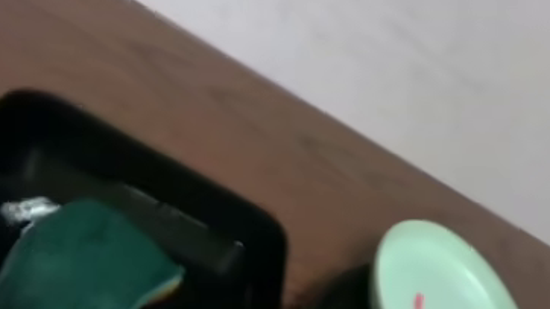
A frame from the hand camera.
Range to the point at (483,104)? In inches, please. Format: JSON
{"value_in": 24.9}
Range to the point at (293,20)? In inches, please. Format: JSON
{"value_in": 22.8}
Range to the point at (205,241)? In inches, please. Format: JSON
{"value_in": 13.0}
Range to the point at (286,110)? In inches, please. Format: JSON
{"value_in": 22.9}
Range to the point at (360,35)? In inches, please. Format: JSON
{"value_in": 23.1}
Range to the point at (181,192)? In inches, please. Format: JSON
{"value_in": 12.7}
